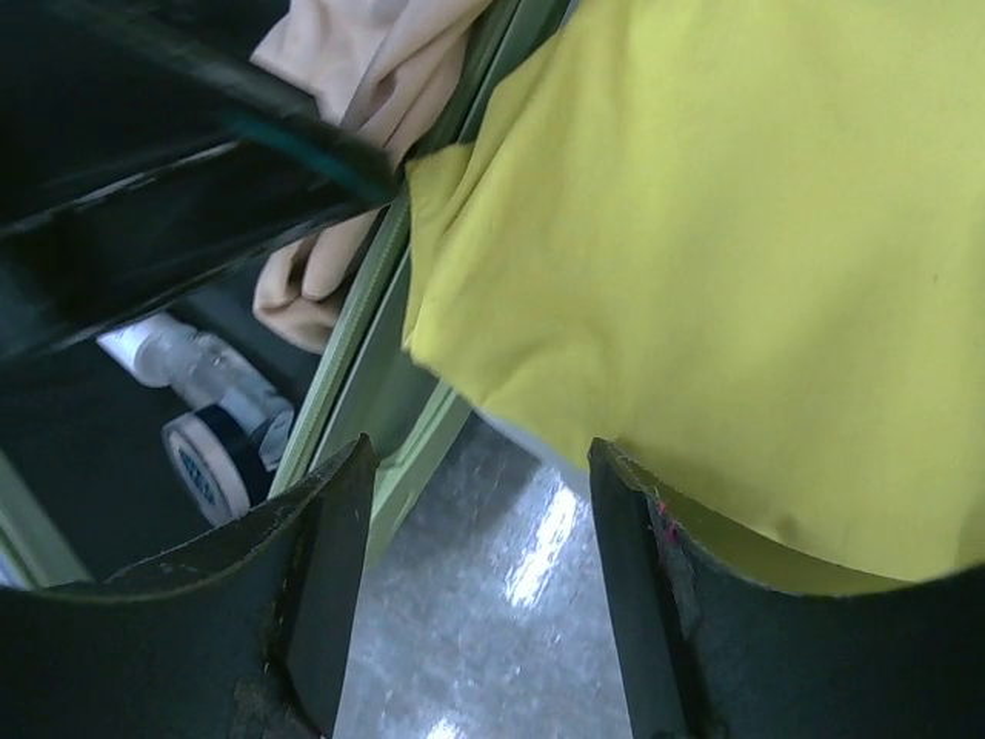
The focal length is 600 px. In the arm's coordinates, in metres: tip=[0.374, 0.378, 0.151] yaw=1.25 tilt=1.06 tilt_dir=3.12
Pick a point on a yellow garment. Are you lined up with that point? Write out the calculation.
Yellow garment: at (699, 253)
Where the gripper would land, going straight down: (521, 453)
Offset right in the image ≈ 0.052 m
Offset up in the image ≈ 0.048 m
Image right, in the arm's axes = (cos(yaw), sin(yaw)) = (cos(1.25), sin(1.25)) = (0.315, 0.949)
Image up, in the arm's axes = (-sin(yaw), cos(yaw)) = (-0.949, 0.315)
Move = offset right * image right + offset up * image up = 0.052 * (0.315, 0.949) + 0.048 * (-0.949, 0.315) = (-0.029, 0.064) m
Target = tip + move = (0.374, 0.378) + (-0.029, 0.064) = (0.345, 0.442) m
Distance to move = sqrt((-0.029)^2 + 0.064^2) = 0.070 m
Lined up (within 0.02 m)? 0.070 >= 0.02, so no
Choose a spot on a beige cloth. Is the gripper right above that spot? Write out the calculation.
Beige cloth: at (377, 62)
Where the gripper would land, going straight down: (521, 453)
Offset right in the image ≈ -0.019 m
Offset up in the image ≈ 0.099 m
Image right, in the arm's axes = (cos(yaw), sin(yaw)) = (cos(1.25), sin(1.25)) = (0.315, 0.949)
Image up, in the arm's axes = (-sin(yaw), cos(yaw)) = (-0.949, 0.315)
Move = offset right * image right + offset up * image up = -0.019 * (0.315, 0.949) + 0.099 * (-0.949, 0.315) = (-0.100, 0.013) m
Target = tip + move = (0.374, 0.378) + (-0.100, 0.013) = (0.274, 0.391) m
Distance to move = sqrt((-0.100)^2 + 0.013^2) = 0.101 m
Lined up (within 0.02 m)? 0.101 >= 0.02, so no
